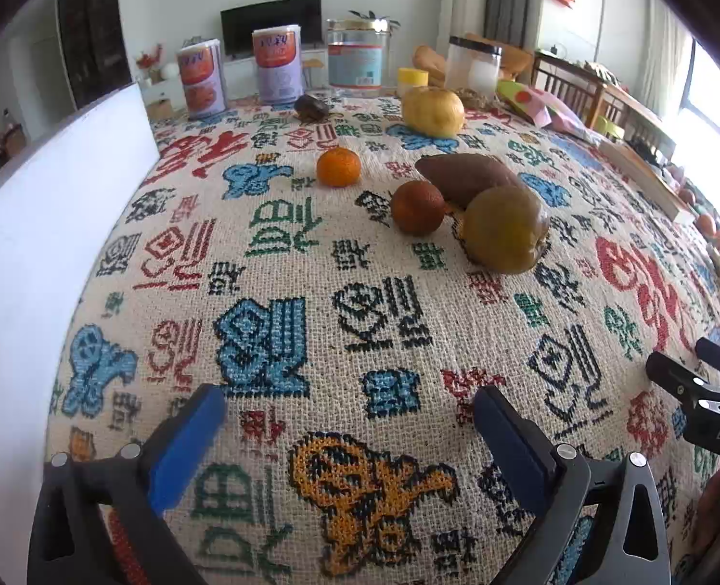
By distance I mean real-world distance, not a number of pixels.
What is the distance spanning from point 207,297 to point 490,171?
0.18 metres

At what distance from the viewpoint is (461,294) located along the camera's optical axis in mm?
145

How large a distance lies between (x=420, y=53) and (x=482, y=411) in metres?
2.18

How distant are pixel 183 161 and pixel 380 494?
0.32 metres

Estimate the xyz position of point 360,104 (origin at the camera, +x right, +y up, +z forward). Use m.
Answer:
(0.003, 0.252, 0.341)

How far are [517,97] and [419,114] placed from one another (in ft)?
0.89

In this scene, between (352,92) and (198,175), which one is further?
(352,92)

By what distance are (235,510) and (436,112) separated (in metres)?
0.32

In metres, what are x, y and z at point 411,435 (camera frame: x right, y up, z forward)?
(0.020, -0.053, 0.102)

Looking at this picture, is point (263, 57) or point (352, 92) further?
point (352, 92)

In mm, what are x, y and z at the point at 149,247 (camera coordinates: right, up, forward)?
(-141, 32, 162)

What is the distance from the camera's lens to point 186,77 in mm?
277

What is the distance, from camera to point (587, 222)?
19.8 centimetres

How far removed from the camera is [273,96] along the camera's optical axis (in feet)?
1.08

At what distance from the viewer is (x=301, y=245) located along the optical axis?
0.537 feet

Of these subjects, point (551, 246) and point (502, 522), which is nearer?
point (502, 522)

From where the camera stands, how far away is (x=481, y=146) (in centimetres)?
27.4

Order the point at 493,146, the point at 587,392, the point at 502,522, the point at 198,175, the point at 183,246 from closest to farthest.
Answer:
the point at 502,522 → the point at 587,392 → the point at 183,246 → the point at 198,175 → the point at 493,146

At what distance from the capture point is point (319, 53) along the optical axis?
6.243ft

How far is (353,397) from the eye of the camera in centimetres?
11.1

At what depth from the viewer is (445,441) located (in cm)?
10.0

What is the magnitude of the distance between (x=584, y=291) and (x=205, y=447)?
216 mm

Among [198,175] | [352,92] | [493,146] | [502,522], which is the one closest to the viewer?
[502,522]
